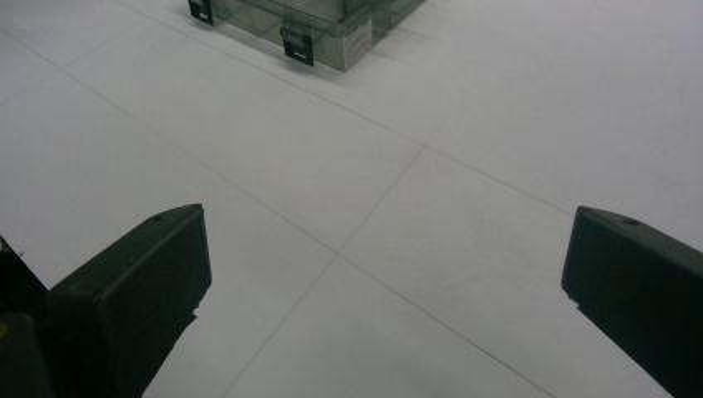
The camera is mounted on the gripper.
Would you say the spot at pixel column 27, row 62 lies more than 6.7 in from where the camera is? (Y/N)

Y

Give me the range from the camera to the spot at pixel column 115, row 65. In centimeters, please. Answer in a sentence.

The distance between the lens and the spot at pixel column 115, row 65 is 30.7 cm.

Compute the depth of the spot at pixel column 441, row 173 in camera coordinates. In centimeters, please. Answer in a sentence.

From the lens, the spot at pixel column 441, row 173 is about 22.2 cm away.

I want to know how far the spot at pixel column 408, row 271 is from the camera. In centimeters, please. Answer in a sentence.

The distance from the camera to the spot at pixel column 408, row 271 is 19.0 cm.

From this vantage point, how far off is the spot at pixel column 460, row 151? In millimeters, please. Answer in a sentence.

The range from the camera to the spot at pixel column 460, row 151 is 230 mm.

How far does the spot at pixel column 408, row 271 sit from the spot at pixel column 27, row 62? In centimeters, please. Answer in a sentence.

The 3D distance between the spot at pixel column 27, row 62 and the spot at pixel column 408, row 271 comes to 37.8 cm.

